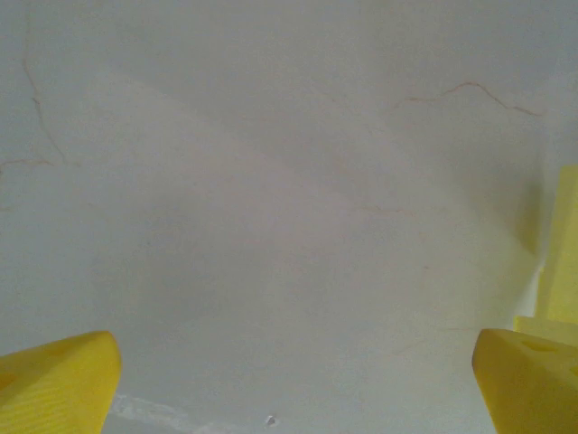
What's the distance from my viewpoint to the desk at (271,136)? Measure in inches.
roughly 7.7 in
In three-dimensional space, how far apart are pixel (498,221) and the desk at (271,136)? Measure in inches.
roughly 6.9 in
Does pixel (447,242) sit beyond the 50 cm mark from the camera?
no
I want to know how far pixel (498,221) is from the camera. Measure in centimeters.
roughly 25.0 cm
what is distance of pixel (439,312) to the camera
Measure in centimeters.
roughly 23.3 cm
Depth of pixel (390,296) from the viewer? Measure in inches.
roughly 8.7 in
